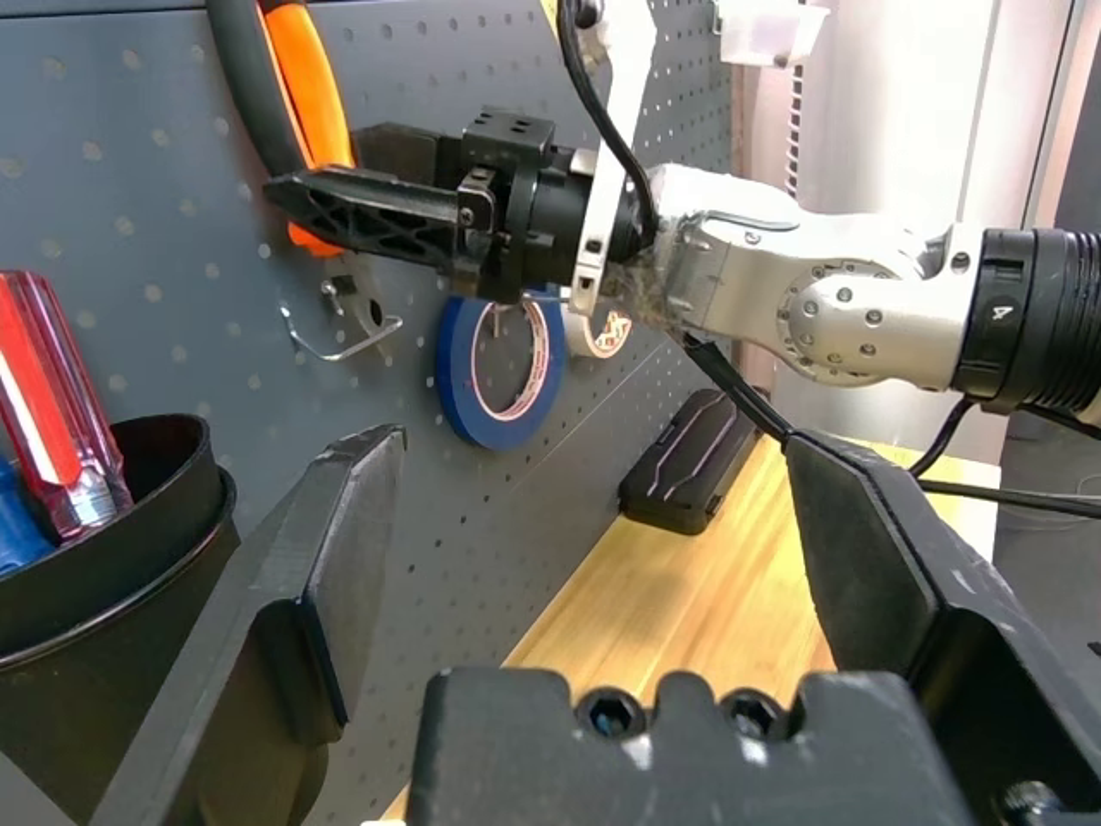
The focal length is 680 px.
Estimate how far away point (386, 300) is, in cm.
34.1
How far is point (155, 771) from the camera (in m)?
0.062
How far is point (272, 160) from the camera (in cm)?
27.2
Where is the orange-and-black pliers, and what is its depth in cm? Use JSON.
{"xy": [269, 43], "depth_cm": 26.2}
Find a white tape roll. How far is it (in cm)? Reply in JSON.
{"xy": [587, 345], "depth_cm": 46.4}
